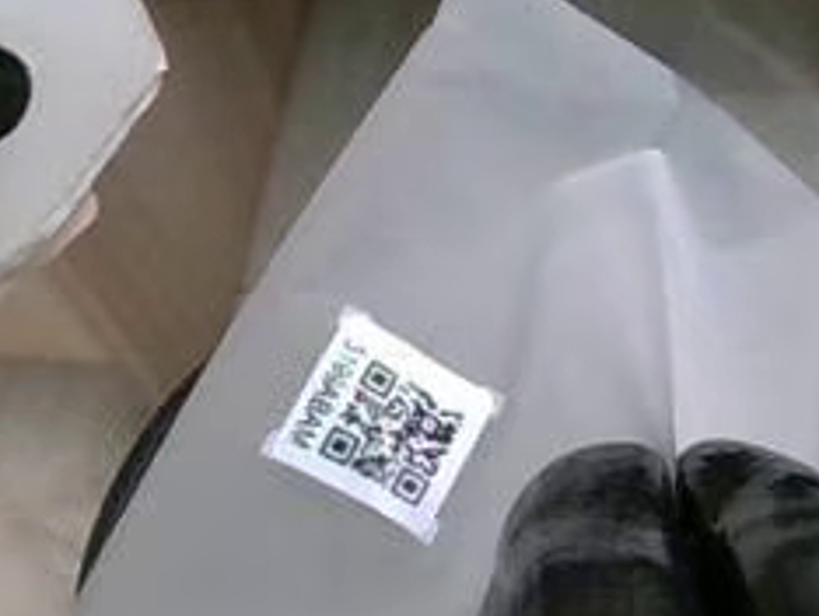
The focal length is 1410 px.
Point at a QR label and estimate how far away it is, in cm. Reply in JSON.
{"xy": [390, 425], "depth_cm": 12.8}
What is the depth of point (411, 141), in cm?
14.1
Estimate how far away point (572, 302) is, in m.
0.13
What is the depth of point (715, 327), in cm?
12.9
